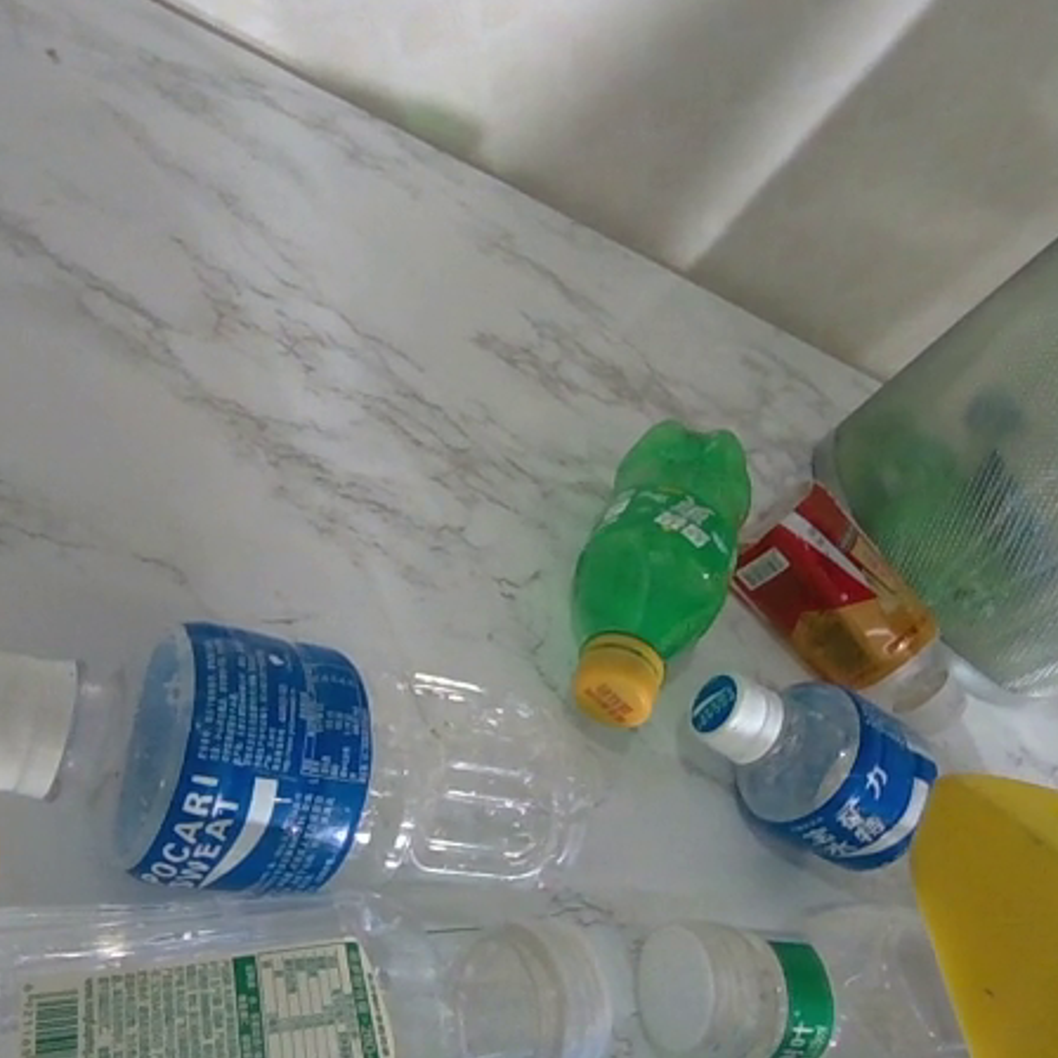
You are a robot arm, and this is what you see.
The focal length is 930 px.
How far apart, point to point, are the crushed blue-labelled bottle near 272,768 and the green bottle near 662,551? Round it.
20 cm

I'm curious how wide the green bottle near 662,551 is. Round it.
6 cm

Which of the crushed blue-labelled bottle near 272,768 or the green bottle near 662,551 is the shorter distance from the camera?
the crushed blue-labelled bottle

